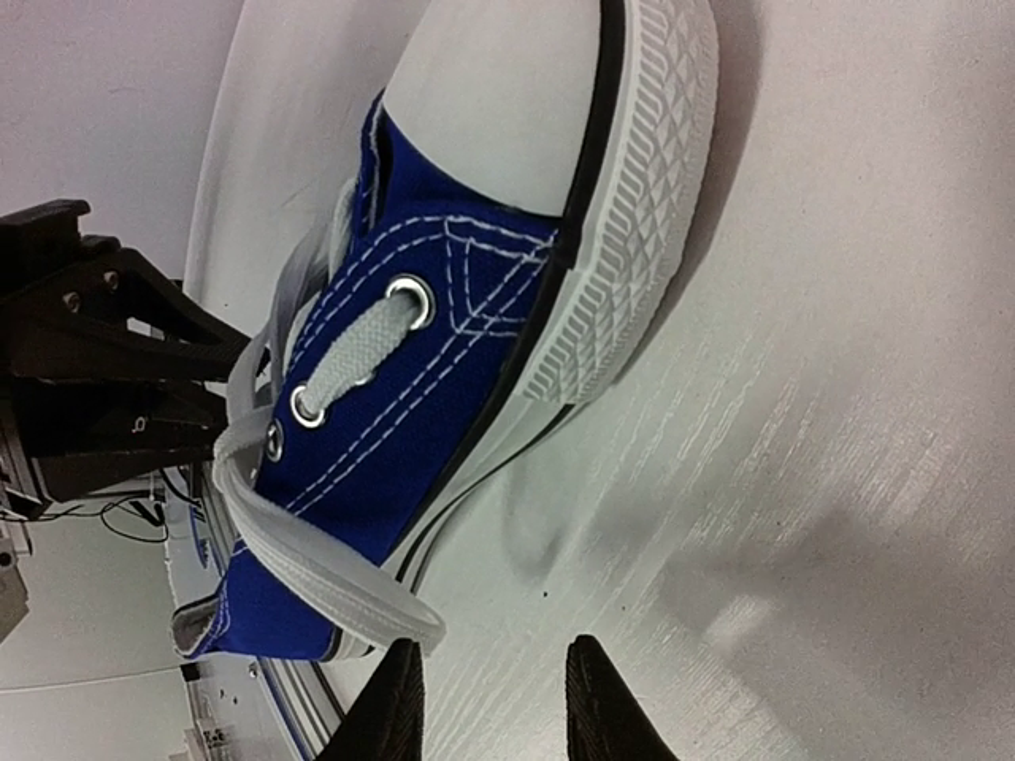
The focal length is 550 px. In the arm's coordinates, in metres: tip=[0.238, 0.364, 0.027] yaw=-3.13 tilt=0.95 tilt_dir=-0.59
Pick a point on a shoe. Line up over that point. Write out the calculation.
Shoe: pixel (430, 333)
Spot straight below the gripper: (610, 610)
Gap right in the image ≈ -0.004 m
Gap up in the image ≈ 0.059 m
Image right, in the arm's axes = (cos(yaw), sin(yaw)) = (cos(-3.13), sin(-3.13)) = (-1.000, -0.012)
Image up, in the arm's axes = (-sin(yaw), cos(yaw)) = (0.012, -1.000)
Move = gap right × image right + gap up × image up = -0.004 × (-1.000, -0.012) + 0.059 × (0.012, -1.000) = (0.005, -0.059) m
Target = tip + move = (0.238, 0.364) + (0.005, -0.059) = (0.243, 0.305) m
Length of the move = √(0.005² + (-0.059)²) = 0.059 m
Lined up before the move (within 0.02 m)? 0.059 ≥ 0.02, so no
